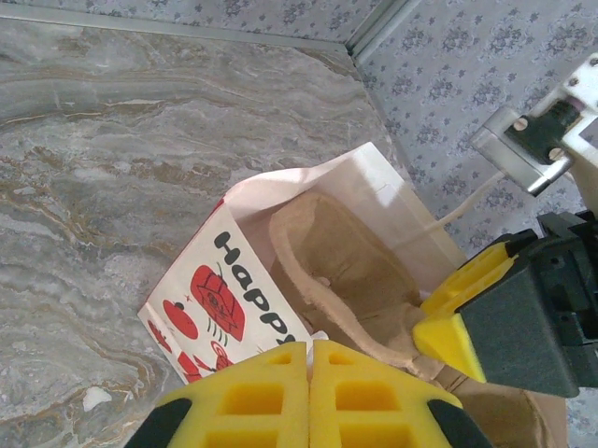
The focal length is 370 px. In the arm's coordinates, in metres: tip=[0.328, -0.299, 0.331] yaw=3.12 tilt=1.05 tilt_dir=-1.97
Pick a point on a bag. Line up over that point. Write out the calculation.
Bag: pixel (220, 287)
Going straight down, the gripper lands at: (121, 402)
Gap right in the picture ≈ 0.012 m
Gap up in the picture ≈ 0.053 m
Picture right, in the arm's axes = (cos(yaw), sin(yaw)) = (cos(3.12), sin(3.12)) = (-1.000, 0.022)
Picture up, in the arm's axes = (-sin(yaw), cos(yaw)) = (-0.022, -1.000)
Move = gap right × picture right + gap up × picture up = 0.012 × (-1.000, 0.022) + 0.053 × (-0.022, -1.000) = (-0.013, -0.053) m
New position = tip + move = (0.328, -0.299) + (-0.013, -0.053) = (0.315, -0.352) m
Distance to move = √((-0.013)² + (-0.053)²) = 0.055 m
Already lined up (within 0.02 m)? 0.055 ≥ 0.02, so no
